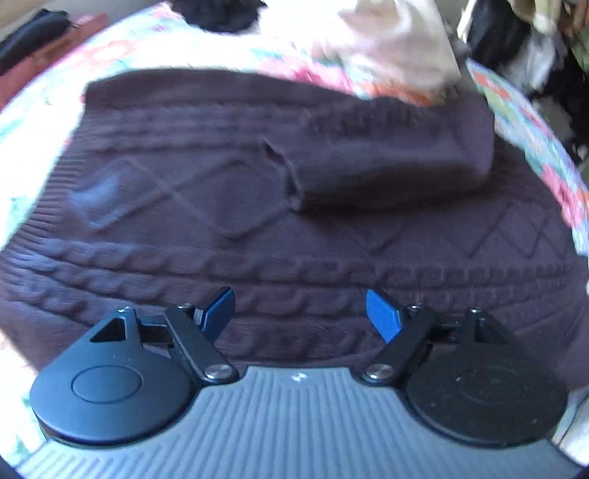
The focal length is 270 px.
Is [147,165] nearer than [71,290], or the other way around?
[71,290]

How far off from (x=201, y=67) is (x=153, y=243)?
8.93 inches

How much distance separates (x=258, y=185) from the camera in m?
0.235

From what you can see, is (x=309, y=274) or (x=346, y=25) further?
(x=346, y=25)

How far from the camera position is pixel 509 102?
0.585 metres

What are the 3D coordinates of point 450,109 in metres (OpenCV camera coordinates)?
(0.239, -0.186, 0.355)

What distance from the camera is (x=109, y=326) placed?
0.076 meters

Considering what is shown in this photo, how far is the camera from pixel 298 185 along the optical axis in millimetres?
212

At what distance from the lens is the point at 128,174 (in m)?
0.219

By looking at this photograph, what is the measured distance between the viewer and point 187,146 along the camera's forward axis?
0.246 metres

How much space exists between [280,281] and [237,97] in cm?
21.7

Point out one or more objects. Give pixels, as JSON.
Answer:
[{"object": "floral quilt", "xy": [33, 110]}, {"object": "dark brown cable-knit sweater", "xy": [257, 228]}]

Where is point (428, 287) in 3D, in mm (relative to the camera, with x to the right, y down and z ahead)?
(111, 50, 212)

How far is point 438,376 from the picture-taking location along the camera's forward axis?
5.1cm

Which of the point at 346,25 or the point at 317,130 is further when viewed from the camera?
the point at 346,25

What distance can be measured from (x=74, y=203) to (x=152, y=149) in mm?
96

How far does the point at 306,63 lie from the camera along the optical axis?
15.84 inches

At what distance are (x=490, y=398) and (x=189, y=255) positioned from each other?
194mm
